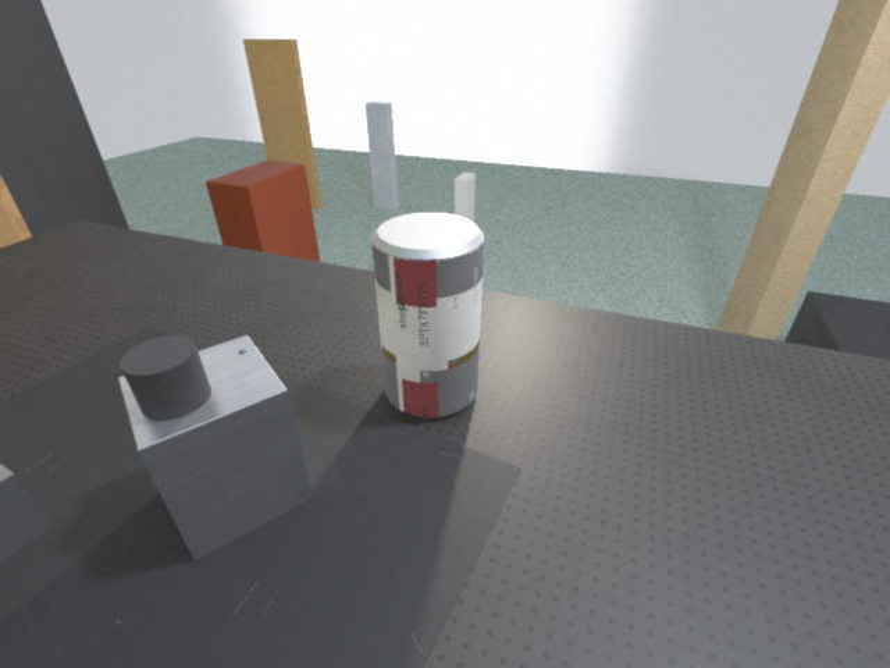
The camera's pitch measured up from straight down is 57°.
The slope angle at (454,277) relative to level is 90°.
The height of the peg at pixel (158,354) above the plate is 1.0 inches.
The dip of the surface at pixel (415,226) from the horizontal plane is 0°.
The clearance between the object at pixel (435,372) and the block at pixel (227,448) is 2.9 inches.
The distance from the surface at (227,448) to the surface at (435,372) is 4.9 inches.
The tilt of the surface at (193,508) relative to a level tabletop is 90°.
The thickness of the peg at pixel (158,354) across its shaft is 1.2 inches.
